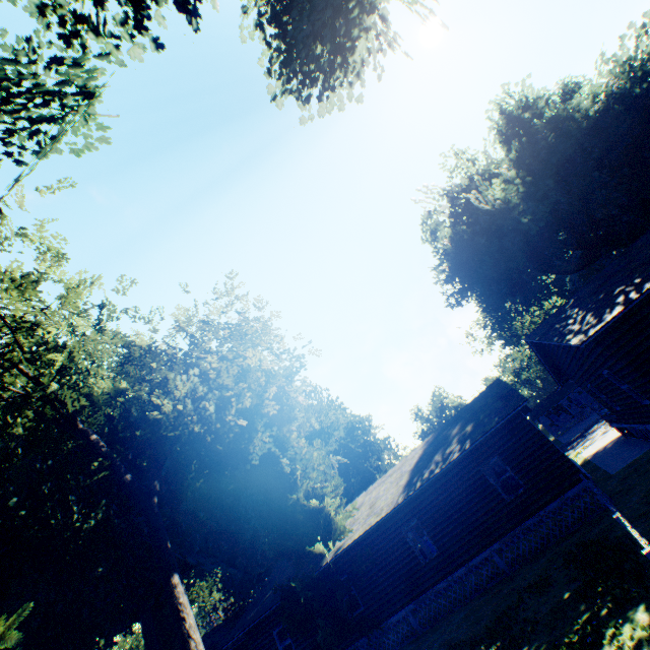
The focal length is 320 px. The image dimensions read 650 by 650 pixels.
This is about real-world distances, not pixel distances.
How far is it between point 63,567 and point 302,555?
11233mm

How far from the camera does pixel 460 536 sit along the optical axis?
1477 centimetres

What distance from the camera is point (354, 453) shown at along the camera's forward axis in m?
32.6

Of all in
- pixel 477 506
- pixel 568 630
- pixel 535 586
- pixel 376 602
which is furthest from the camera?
pixel 376 602

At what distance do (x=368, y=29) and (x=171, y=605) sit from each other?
20.8 meters

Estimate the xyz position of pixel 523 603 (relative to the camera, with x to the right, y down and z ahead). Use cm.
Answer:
(628, 881, 1027)

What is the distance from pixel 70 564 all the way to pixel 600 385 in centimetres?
2374

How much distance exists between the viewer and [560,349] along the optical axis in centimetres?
1513

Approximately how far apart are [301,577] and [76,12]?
81.4 ft

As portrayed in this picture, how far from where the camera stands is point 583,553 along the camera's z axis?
10.5m

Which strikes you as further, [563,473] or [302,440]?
[302,440]

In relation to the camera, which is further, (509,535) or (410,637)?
(410,637)

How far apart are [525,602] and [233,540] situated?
14.2 m

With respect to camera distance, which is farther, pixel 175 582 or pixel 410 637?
pixel 410 637

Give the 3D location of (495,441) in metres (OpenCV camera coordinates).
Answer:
(7.85, 5.36, 14.99)

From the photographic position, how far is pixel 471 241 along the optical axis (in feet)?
107

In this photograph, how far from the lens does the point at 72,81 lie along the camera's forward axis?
1034 cm

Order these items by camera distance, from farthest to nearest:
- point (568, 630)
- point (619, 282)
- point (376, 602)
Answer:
point (376, 602)
point (619, 282)
point (568, 630)

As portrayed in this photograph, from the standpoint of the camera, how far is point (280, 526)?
18.5 m

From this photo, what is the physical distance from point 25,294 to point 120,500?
11290 mm

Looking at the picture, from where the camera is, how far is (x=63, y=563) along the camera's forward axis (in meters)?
13.6

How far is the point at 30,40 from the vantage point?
34.8 ft

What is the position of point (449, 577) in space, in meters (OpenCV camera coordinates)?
(5.56, 11.27, 14.52)
